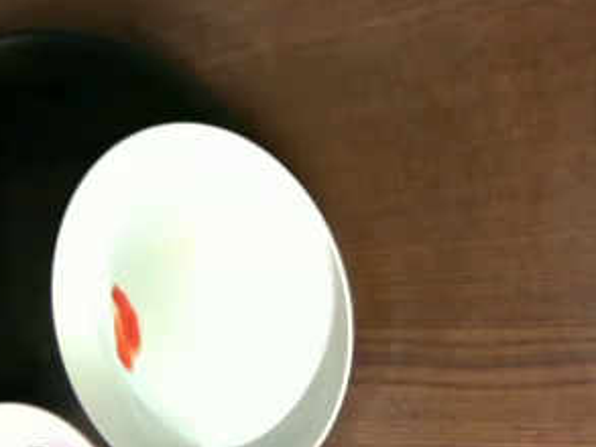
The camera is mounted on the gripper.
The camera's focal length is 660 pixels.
Please report the distance between the lens and the surface at (236, 104). Use cm.
=> 35.4 cm.
Measure how far the surface at (550, 305) and the surface at (542, 169) are from each other. Use cm.
=> 6.1 cm.
In this picture, how far from the camera is the surface at (542, 169) in cm?
=> 30.3 cm.
Which of these is closer to the viewer: the surface at (23, 358) or the surface at (550, 411)?
=> The surface at (550, 411).
How far does the camera sit from the surface at (550, 305) in cm?
=> 30.3 cm.
From this vantage point, how far off is the surface at (442, 315) in cm?
=> 31.9 cm.
